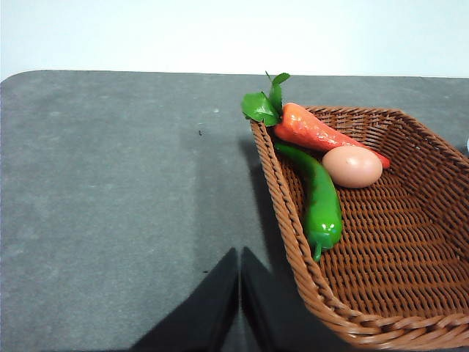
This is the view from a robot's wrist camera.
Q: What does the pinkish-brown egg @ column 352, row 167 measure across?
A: 5.9 centimetres
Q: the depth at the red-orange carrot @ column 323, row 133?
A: 36.1 centimetres
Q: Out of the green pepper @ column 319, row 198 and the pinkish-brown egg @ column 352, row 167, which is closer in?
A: The green pepper
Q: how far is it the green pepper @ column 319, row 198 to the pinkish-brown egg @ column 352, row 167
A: 6.9 centimetres
